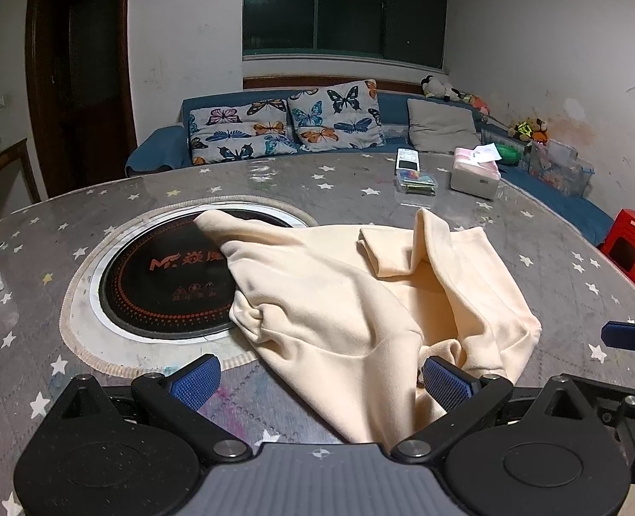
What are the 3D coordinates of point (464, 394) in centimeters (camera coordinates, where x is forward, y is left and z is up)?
(9.3, -5.1, -4.6)

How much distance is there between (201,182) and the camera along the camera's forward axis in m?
0.529

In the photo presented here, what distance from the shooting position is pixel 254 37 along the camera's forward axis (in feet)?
7.298

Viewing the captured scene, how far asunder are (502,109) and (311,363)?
2865 mm

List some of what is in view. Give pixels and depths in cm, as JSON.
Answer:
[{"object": "round black inset cooker plate", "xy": [159, 280], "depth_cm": 30.2}, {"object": "cream-coloured soft fleece garment", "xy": [342, 297], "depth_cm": 23.8}]

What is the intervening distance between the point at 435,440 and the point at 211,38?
2.300m

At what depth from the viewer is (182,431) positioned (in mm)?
63

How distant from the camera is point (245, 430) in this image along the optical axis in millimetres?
173

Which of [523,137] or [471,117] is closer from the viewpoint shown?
[523,137]

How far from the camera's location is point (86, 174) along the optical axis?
80.89 inches

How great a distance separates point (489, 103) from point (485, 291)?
9.384 ft

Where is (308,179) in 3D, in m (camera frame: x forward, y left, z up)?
(0.523, 0.015, 0.132)

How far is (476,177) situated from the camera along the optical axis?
19.25 inches

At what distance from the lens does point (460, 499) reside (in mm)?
39

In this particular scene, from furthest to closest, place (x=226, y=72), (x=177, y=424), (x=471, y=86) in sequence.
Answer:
(x=471, y=86) → (x=226, y=72) → (x=177, y=424)

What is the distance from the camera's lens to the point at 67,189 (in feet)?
6.552

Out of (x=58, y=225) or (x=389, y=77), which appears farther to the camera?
(x=389, y=77)

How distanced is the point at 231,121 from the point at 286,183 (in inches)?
59.98
